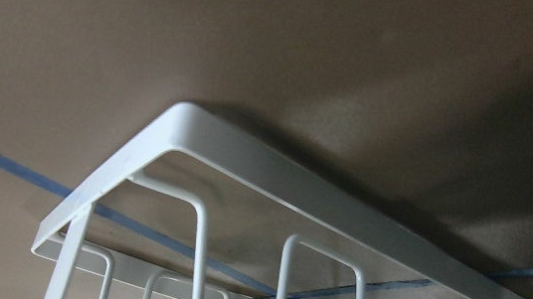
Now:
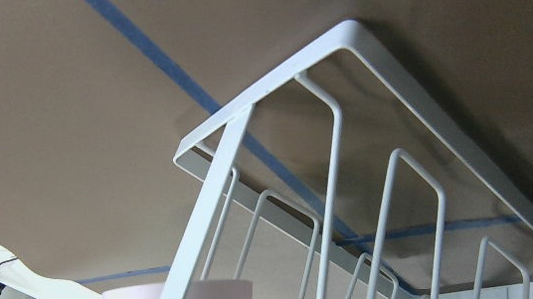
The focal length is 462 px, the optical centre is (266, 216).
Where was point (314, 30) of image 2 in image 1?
[148, 113]
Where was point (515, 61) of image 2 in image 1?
[424, 140]
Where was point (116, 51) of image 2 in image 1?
out of view
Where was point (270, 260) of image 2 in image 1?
out of view
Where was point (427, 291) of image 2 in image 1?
out of view
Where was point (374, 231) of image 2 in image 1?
[300, 291]
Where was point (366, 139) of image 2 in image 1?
[260, 217]
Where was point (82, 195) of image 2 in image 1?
out of view
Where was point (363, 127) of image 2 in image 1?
[252, 207]
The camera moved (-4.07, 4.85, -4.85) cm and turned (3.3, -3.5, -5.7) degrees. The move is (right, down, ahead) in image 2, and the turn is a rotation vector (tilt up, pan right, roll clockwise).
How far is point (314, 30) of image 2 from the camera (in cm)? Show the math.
In image 1: (148, 113)
Lens distortion: small
With the camera's turn undone = (148, 113) rotated by (-3.3, 3.5, 5.7) degrees = (188, 132)
Shift in x = 188 - 314 = -126 px
Pixels from centre = 188 - 266 = -78 px
Depth = (focal length * move right - pixels from centre * move ahead) / shift = (462 * (-4.07) - (-78) * (-4.85)) / (-126) = (-1880.34 - 378.3) / (-126) = -2258.64 / (-126) = 17.9 cm
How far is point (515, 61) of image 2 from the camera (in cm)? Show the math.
In image 1: (424, 140)
Lens distortion: small
With the camera's turn undone = (424, 140) rotated by (-3.3, 3.5, 5.7) degrees = (461, 183)
Shift in y = 183 - 61 = 122 px
Pixels from centre = 183 - 216 = -33 px
Depth = (focal length * move down - pixels from centre * move ahead) / shift = (462 * 4.85 - (-33) * (-4.85)) / 122 = (2240.7 - 160.05) / 122 = 2080.65 / 122 = 17.1 cm
